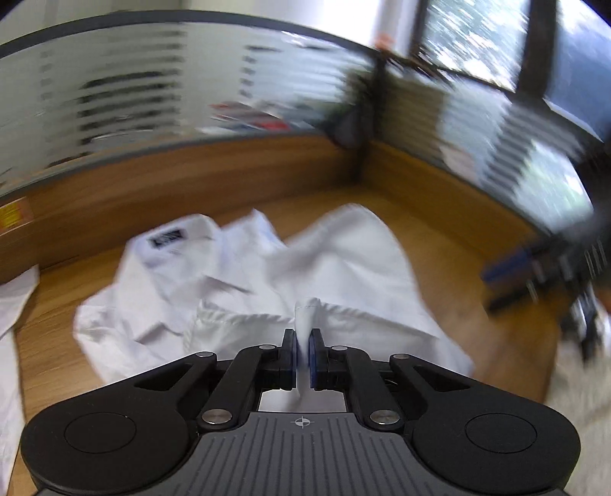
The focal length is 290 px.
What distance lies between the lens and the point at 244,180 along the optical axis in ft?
1.617

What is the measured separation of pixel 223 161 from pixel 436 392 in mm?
462

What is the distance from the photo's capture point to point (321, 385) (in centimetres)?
9.3

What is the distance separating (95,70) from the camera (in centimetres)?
24.0

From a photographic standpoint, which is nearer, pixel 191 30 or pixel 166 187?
pixel 191 30

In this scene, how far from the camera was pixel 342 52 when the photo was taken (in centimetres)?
46.1

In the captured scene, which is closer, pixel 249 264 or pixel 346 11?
pixel 249 264

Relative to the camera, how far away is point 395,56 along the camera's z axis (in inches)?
19.04

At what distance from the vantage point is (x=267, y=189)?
0.536 m

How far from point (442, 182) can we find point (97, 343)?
2.060 ft

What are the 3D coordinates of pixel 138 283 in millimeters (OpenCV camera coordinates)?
(-203, 30, 308)

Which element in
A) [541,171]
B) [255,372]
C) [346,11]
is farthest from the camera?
[346,11]

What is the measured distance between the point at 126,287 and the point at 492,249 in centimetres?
61.3

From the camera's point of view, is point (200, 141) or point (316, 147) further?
point (316, 147)

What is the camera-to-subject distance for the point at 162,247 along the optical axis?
1.244 feet

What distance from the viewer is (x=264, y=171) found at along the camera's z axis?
508mm

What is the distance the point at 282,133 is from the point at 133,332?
405 mm

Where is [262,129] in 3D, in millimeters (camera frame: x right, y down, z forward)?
(-76, -226, 472)

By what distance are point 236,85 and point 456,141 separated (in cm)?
42.0

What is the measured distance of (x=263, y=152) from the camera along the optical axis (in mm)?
486

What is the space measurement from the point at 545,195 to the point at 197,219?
59.6 centimetres

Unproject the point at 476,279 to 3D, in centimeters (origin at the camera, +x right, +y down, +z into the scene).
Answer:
(30.7, 3.9, 45.9)

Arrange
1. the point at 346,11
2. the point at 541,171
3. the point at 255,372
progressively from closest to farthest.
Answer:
1. the point at 255,372
2. the point at 541,171
3. the point at 346,11
